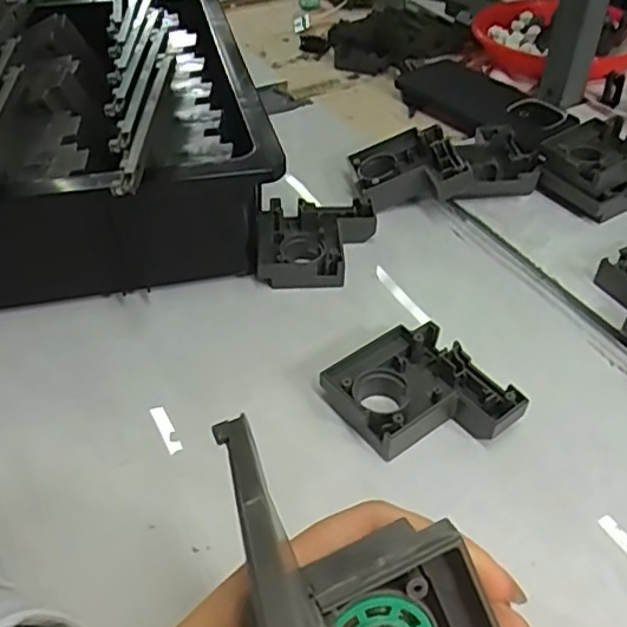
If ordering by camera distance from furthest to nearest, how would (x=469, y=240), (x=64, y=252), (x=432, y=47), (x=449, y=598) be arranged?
(x=432, y=47) → (x=469, y=240) → (x=64, y=252) → (x=449, y=598)

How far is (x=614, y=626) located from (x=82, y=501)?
248 mm

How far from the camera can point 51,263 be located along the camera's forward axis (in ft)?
1.333

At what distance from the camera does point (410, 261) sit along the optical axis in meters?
0.466

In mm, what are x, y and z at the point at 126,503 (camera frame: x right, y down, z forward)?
(-91, 92, 320)

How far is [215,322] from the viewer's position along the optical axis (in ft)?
1.369

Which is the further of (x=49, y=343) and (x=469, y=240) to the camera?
(x=469, y=240)

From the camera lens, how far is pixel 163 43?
44.5cm

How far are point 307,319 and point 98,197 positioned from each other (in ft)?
0.476

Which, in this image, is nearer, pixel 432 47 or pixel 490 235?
pixel 490 235

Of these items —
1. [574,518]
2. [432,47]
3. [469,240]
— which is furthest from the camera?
[432,47]

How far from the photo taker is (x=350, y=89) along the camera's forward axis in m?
0.696

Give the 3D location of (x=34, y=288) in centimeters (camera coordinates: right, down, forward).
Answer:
(-17.8, -1.6, 42.0)

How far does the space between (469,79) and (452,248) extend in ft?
0.976

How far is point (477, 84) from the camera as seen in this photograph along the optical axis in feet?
2.272

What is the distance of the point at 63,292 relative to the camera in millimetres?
429

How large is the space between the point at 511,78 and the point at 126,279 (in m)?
0.475

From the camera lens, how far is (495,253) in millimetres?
471

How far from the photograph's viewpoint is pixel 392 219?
50.3cm

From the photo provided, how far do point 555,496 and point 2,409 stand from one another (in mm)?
302

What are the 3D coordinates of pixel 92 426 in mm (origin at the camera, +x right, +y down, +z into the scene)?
(-121, 62, 362)

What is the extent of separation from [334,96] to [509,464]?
1.498ft
